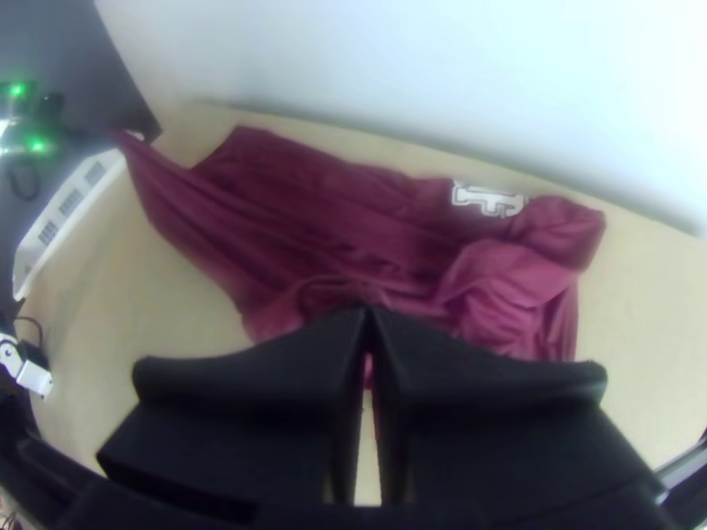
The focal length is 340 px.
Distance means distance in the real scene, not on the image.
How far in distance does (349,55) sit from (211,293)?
1.485 ft

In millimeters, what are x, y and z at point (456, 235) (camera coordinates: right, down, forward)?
(109, -31, 346)

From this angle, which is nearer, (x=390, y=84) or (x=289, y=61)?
(x=390, y=84)

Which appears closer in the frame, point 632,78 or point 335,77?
point 632,78

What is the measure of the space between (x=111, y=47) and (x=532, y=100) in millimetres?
1690

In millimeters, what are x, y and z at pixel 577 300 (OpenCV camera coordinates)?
(227, 43, 290)

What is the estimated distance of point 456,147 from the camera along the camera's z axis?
1.838ft

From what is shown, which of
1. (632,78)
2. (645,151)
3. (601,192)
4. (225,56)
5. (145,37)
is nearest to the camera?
(632,78)

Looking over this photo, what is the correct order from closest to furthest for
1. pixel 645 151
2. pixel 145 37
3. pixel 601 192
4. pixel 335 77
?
pixel 645 151 → pixel 601 192 → pixel 335 77 → pixel 145 37

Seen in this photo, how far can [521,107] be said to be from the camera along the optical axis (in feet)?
1.368

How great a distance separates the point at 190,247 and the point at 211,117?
0.389m

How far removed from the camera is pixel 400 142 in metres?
0.472

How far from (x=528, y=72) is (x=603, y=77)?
0.110 m

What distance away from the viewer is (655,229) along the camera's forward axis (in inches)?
11.67

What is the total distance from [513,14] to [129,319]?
0.671 meters

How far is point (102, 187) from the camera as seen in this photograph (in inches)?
24.56

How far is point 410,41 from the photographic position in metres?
0.426

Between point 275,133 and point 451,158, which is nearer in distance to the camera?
point 451,158

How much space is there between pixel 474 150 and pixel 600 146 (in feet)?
0.742

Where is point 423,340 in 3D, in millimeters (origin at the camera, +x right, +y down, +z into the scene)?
(14, 15, 66)

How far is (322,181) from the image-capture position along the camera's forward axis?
1.478 feet

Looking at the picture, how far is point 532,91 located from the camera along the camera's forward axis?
38.5 centimetres

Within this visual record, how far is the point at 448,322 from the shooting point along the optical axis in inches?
12.05
